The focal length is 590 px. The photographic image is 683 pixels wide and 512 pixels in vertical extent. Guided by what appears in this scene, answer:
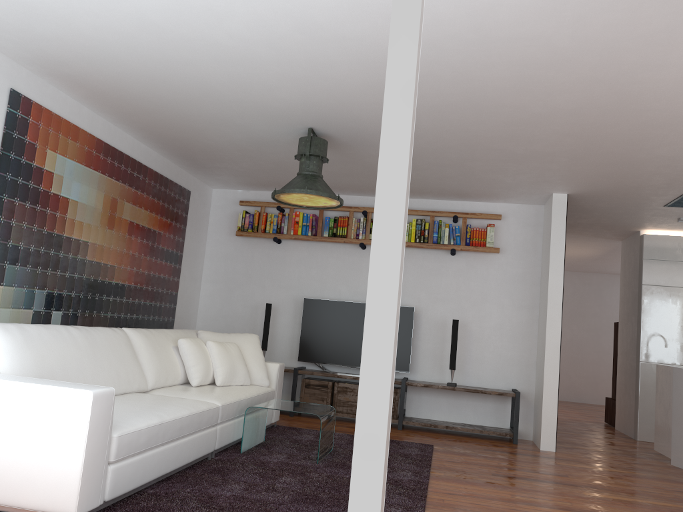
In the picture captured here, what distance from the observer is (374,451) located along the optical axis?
1582 millimetres

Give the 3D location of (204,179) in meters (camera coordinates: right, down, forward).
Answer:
(-1.56, -0.87, 6.75)

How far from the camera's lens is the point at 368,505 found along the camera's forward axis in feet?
5.14

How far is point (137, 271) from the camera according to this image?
5.56m

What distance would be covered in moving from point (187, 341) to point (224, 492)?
1.68m

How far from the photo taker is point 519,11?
9.08ft

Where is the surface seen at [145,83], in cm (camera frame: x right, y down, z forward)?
(-135, -119, 407)

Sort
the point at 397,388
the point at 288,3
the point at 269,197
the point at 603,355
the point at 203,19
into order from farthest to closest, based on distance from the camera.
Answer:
the point at 603,355 → the point at 269,197 → the point at 397,388 → the point at 203,19 → the point at 288,3

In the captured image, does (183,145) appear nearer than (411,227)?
Yes

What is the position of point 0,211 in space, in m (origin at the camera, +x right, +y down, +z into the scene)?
(-2.22, -0.29, 3.85)

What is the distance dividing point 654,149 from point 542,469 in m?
2.63

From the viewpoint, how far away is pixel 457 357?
6.40 meters

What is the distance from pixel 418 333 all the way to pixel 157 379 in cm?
315

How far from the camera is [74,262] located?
15.2 feet

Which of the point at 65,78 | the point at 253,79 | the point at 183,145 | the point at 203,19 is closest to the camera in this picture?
the point at 203,19

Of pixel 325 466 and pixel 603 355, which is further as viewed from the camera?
pixel 603 355

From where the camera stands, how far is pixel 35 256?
4.20 metres

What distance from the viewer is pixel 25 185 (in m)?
4.05

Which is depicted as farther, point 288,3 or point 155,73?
point 155,73

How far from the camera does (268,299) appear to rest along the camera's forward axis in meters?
6.86

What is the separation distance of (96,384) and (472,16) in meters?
2.90

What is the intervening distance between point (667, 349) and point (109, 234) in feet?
20.5

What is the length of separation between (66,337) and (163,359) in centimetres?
105
